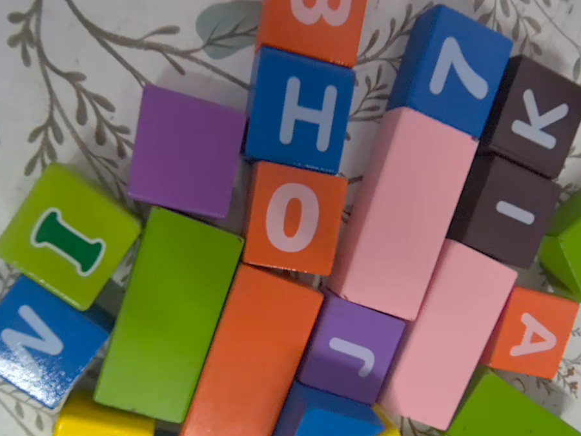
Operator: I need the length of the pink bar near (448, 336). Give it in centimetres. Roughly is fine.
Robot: 6 cm
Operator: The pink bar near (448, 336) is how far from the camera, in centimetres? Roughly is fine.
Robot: 15 cm
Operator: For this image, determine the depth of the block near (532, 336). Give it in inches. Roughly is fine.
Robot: 6 in
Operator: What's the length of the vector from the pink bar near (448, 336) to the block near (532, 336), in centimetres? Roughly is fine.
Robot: 3 cm
